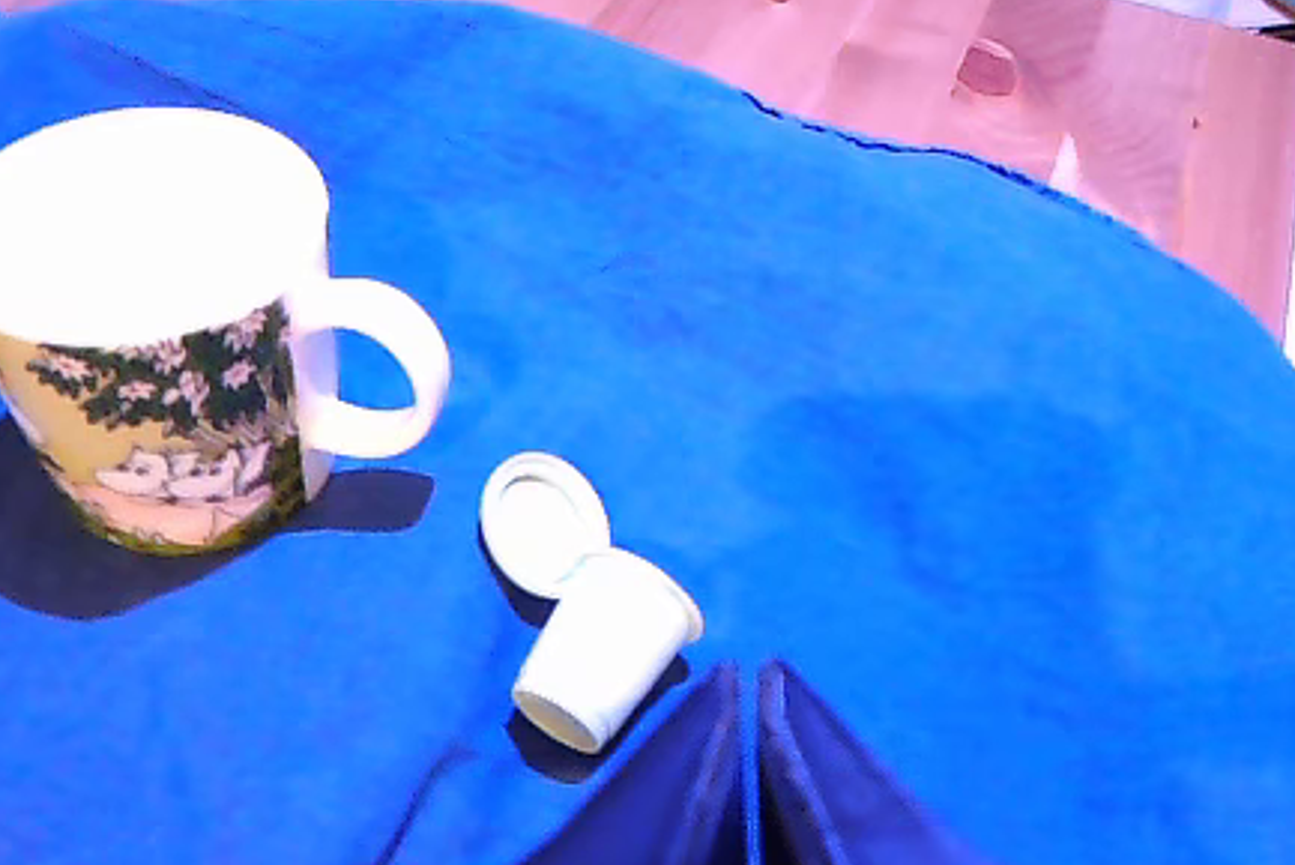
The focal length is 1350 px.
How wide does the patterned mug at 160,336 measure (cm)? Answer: In reality, the patterned mug at 160,336 is 7.9 cm wide.
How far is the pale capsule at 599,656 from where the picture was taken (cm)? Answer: The pale capsule at 599,656 appears at a camera distance of 30.0 cm.
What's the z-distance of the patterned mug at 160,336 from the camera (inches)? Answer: The patterned mug at 160,336 lies at roughly 11.0 in from the camera.
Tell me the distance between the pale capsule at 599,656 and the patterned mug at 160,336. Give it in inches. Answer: The pale capsule at 599,656 and the patterned mug at 160,336 sit about 4.5 in from each other.
